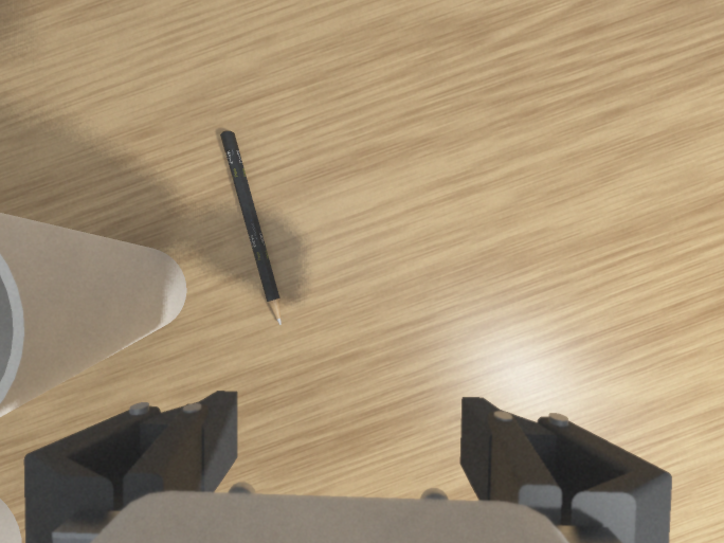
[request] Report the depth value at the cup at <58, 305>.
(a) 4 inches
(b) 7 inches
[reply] (a) 4 inches
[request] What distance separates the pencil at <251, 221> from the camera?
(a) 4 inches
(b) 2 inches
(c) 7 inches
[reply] (c) 7 inches
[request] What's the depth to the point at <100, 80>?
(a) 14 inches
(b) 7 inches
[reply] (b) 7 inches
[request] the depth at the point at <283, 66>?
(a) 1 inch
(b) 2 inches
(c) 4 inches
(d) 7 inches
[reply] (d) 7 inches
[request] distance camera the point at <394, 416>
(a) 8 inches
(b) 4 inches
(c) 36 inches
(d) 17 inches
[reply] (a) 8 inches
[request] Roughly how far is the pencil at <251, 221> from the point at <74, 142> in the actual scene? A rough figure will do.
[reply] 5 inches
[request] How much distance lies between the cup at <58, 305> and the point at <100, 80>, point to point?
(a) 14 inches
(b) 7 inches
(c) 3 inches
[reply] (b) 7 inches
